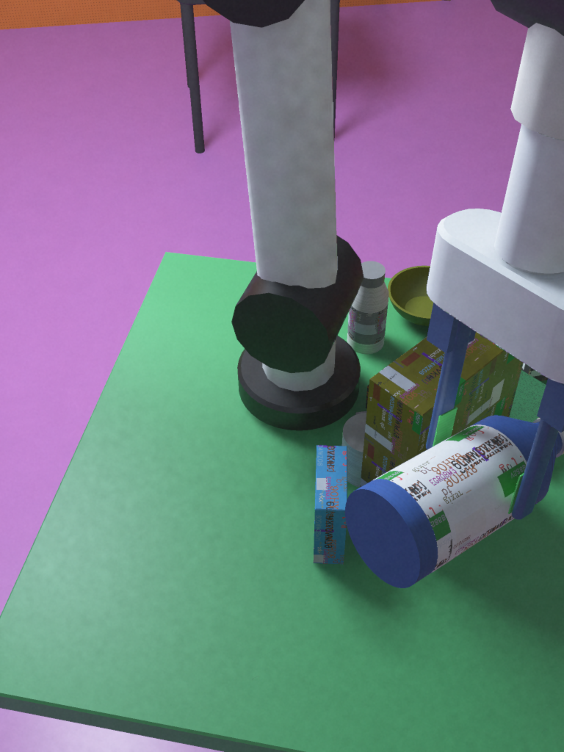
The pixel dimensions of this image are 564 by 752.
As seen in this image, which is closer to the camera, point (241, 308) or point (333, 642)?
point (333, 642)

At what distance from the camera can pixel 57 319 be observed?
2097 millimetres

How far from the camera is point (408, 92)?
110.70 inches

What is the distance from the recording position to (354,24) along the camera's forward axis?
3145 mm

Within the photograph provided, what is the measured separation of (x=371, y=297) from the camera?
3.154 ft

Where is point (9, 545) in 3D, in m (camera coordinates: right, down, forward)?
(-0.506, 0.314, 1.666)

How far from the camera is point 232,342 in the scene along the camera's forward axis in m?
1.033

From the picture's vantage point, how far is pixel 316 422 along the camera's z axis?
92.9cm

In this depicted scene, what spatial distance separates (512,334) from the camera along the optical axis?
48.5 centimetres

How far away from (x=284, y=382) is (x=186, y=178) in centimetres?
168.3

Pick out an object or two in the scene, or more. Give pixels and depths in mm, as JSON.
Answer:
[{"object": "bottle", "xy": [443, 499], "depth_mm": 538}]

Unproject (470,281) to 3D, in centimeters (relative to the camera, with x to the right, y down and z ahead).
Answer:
(10.4, -5.2, 49.6)

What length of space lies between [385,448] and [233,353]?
1.009ft

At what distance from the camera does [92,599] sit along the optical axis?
0.804 meters

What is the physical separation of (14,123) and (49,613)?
7.299 ft

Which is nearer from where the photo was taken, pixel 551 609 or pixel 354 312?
pixel 551 609

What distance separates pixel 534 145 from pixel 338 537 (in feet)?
1.469

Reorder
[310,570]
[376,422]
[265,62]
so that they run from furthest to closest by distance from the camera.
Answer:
1. [310,570]
2. [376,422]
3. [265,62]
